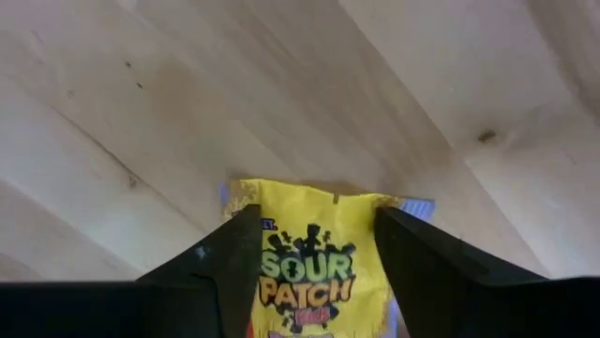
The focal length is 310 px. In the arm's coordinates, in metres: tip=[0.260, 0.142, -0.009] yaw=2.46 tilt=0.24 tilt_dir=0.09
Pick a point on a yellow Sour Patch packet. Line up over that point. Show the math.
Yellow Sour Patch packet: at (323, 297)
Spot straight below the gripper: (328, 220)
Offset right in the image ~ 0.001 m
Offset up in the image ~ -0.026 m
Image right, in the arm's axes = (cos(yaw), sin(yaw)) = (cos(2.46), sin(2.46)) = (-0.777, 0.630)
Image up, in the arm's axes = (-sin(yaw), cos(yaw)) = (-0.630, -0.777)
Move = offset right * image right + offset up * image up = 0.001 * (-0.777, 0.630) + (-0.026) * (-0.630, -0.777) = (0.016, 0.021) m
Target = tip + move = (0.260, 0.142) + (0.016, 0.021) = (0.276, 0.163) m
Length of the move = sqrt(0.016**2 + 0.021**2) = 0.026 m
Already lined up (within 0.02 m)? 0.026 >= 0.02, so no
